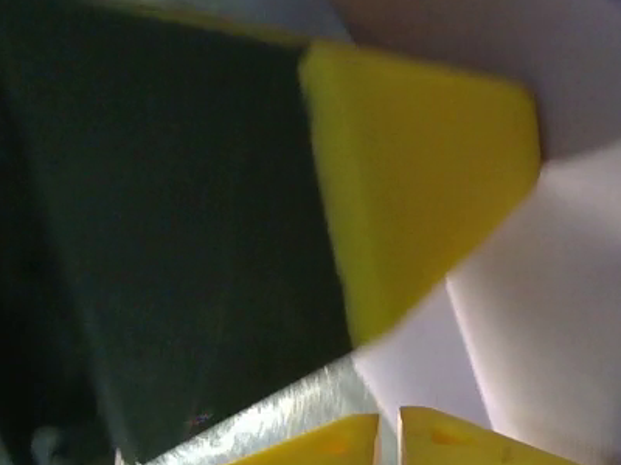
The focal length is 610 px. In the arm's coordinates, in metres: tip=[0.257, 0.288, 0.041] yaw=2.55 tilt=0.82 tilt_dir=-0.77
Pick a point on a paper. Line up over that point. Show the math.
Paper: pixel (559, 295)
Where the gripper would land: (493, 371)
Offset right in the picture ~ 0.012 m
Offset up in the picture ~ 0.019 m
Picture right, in the arm's axes = (cos(yaw), sin(yaw)) = (cos(2.55), sin(2.55)) = (-0.830, 0.558)
Picture up, in the arm's axes = (-sin(yaw), cos(yaw)) = (-0.558, -0.830)
Move = offset right * picture right + offset up * picture up = 0.012 * (-0.830, 0.558) + 0.019 * (-0.558, -0.830) = (-0.021, -0.009) m
New position = tip + move = (0.257, 0.288) + (-0.021, -0.009) = (0.236, 0.279) m
Length of the move = sqrt((-0.021)**2 + (-0.009)**2) = 0.023 m
Lined up already (within 0.02 m)? 0.023 >= 0.02, so no
